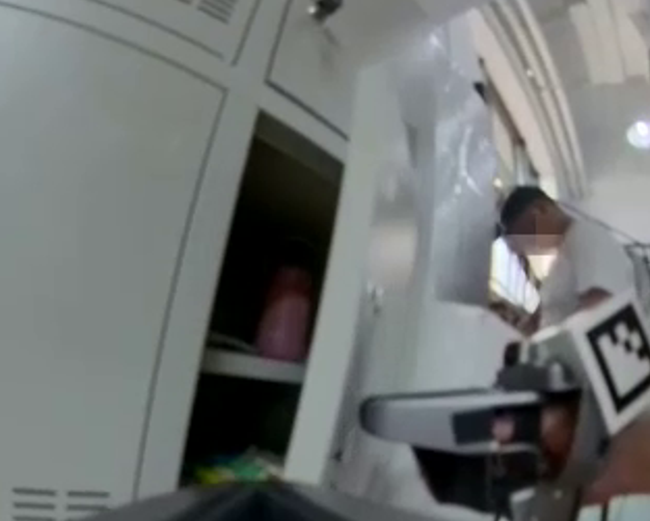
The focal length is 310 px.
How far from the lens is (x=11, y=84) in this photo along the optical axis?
0.130 metres

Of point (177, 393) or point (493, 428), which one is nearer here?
point (493, 428)

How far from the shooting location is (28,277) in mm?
130

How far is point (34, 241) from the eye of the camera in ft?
0.444

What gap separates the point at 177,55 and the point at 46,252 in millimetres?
179

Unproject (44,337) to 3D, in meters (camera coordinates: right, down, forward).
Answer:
(-0.161, 0.038, 0.132)

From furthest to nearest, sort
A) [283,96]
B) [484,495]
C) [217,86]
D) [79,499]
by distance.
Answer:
[283,96]
[217,86]
[484,495]
[79,499]

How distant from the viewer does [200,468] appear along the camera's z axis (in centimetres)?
31.8

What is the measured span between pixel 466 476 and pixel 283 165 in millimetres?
320

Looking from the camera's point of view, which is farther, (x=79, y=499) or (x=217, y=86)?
(x=217, y=86)

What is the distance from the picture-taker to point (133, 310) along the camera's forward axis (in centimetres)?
17.3

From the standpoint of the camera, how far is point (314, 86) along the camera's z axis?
0.312 meters

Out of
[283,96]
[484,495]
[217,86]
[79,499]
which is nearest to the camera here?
[79,499]

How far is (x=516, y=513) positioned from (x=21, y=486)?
1.030 ft

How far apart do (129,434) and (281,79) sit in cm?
32.3

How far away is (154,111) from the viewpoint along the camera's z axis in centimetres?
19.7

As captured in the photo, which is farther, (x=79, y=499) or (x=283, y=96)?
(x=283, y=96)

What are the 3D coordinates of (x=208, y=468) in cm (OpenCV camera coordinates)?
(-14.2, 26.5, 32.3)

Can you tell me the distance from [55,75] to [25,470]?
259 mm

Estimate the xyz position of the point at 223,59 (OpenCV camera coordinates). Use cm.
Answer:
(-7.7, -17.4, 24.2)

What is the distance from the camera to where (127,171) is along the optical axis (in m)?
0.180

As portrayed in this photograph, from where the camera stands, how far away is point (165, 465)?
0.169 meters
